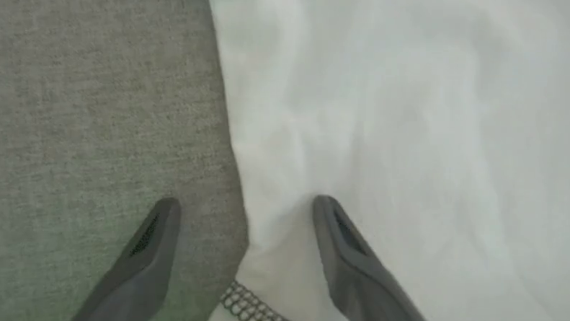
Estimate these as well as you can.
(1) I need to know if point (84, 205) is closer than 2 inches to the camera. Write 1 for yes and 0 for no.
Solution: 0
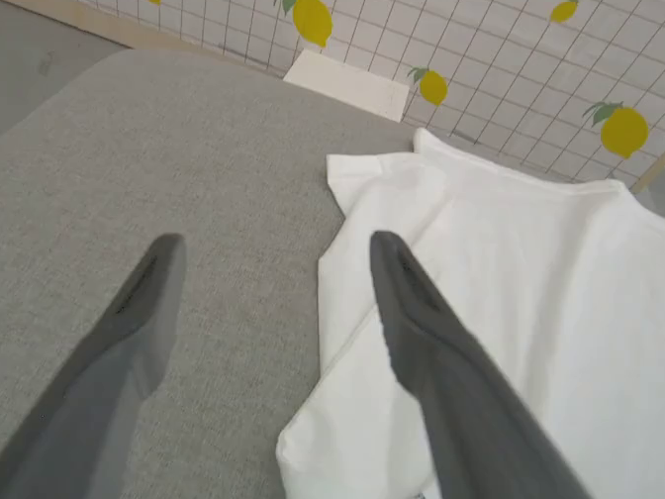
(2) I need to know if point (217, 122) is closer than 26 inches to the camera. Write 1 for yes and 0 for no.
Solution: 1
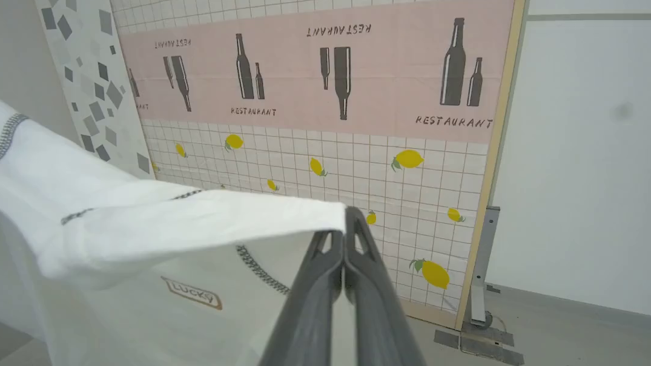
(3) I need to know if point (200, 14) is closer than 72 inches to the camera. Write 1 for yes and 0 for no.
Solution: 1
